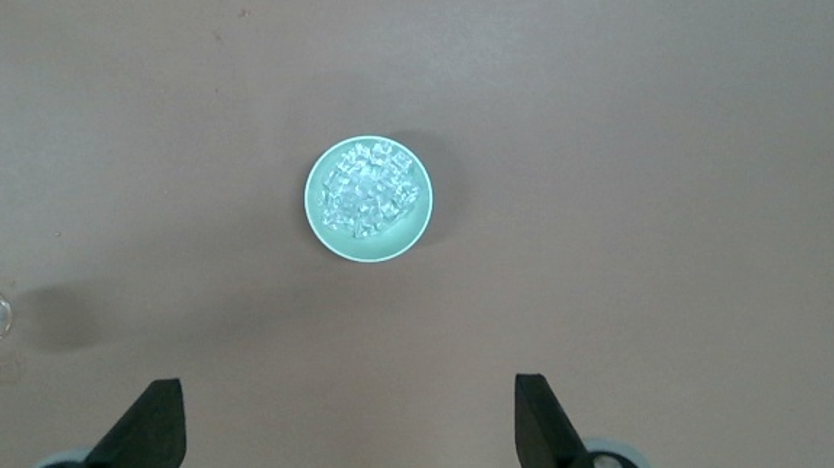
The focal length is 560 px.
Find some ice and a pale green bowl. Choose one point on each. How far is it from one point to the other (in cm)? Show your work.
Ice: pixel (370, 193), depth ≈ 61.6 cm
Pale green bowl: pixel (376, 248), depth ≈ 61.1 cm
Difference in the image plane ≈ 6.0 cm
Depth difference = 61.6 - 61.1 = 0.5 cm
Straight-line distance = √(difference in the image plane² + depth difference²) = √(6.0² + 0.5²) = 6.0 cm
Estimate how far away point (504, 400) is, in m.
0.675
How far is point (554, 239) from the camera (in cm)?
64.9
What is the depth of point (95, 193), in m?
0.645
